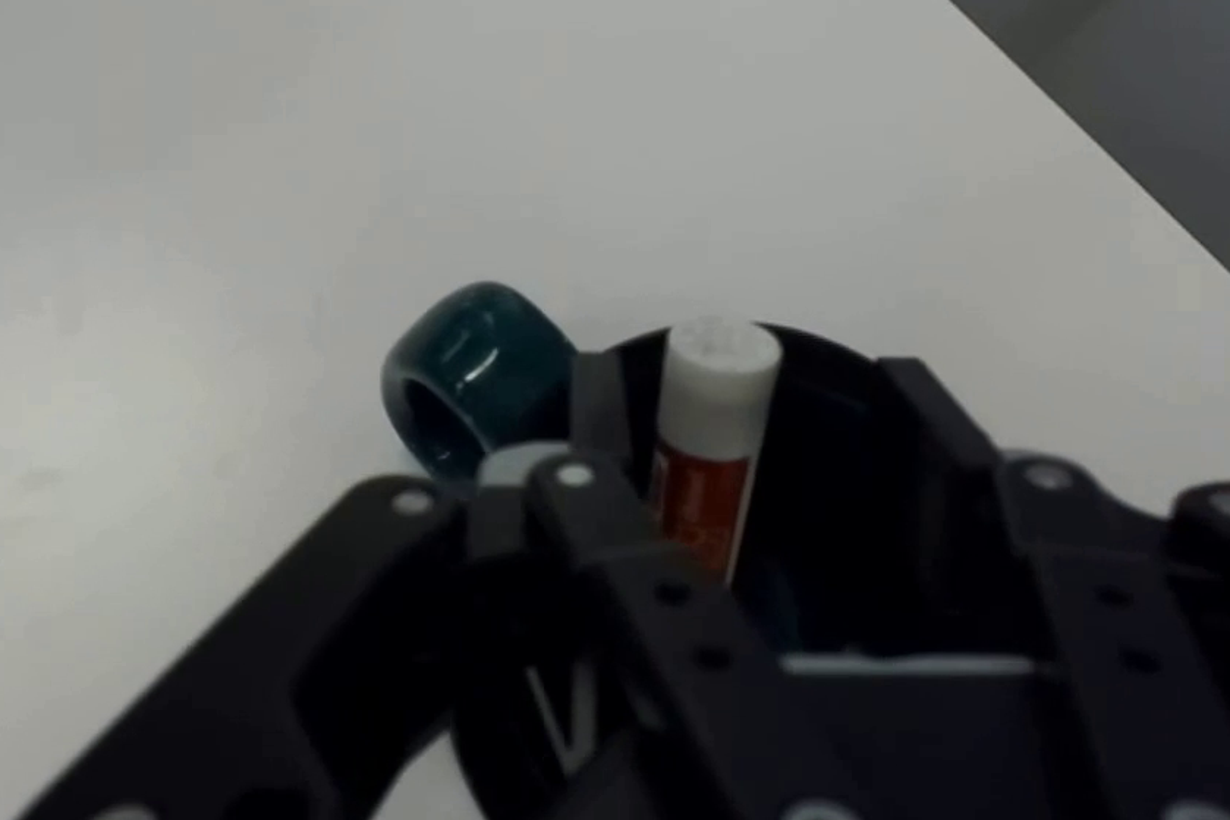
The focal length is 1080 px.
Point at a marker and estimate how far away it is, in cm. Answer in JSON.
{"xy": [716, 402], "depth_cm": 17.3}
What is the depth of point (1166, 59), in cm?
106.9
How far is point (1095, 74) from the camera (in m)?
1.137
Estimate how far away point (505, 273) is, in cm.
28.7
